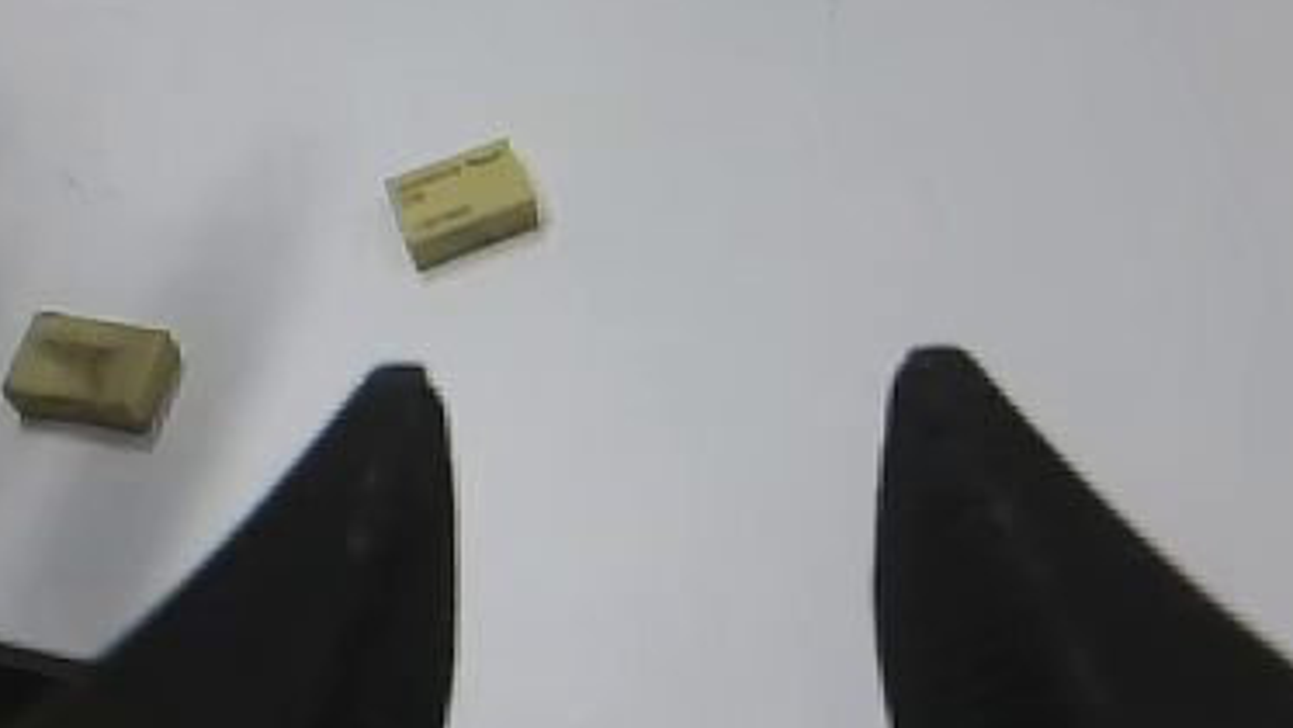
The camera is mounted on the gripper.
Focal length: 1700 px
Q1. i wonder if the pale yellow eraser at column 466, row 202 is wider than 3.2 cm
(Y/N)
A1. N

Q2. Distance of the pale yellow eraser at column 466, row 202 from the lens? Report lengths in cm.
A2. I'd say 38.9 cm.

Q3. Please, the length of the pale yellow eraser at column 466, row 202? Report lengths in cm.
A3. I'd guess 3.1 cm.

